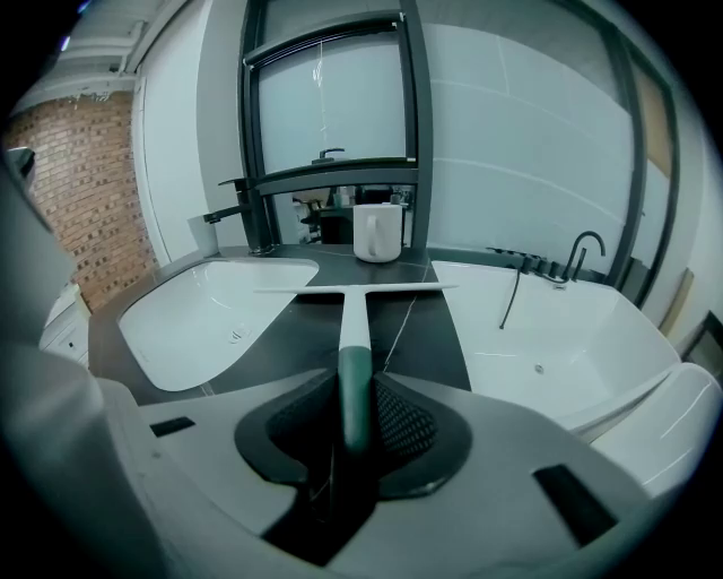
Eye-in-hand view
Estimate the distance between the camera and the squeegee at (353, 304). Round it.
=> 14 centimetres
What's the depth of the spot at (429, 208) in this frame? Round it.
=> 67 centimetres
Distance from the spot at (429, 208) to the squeegee at (353, 304)? Round it.
=> 71 centimetres
How much more remote from the camera is the spot at (495, 267) than the spot at (354, 378)? Round it.
=> 61 centimetres
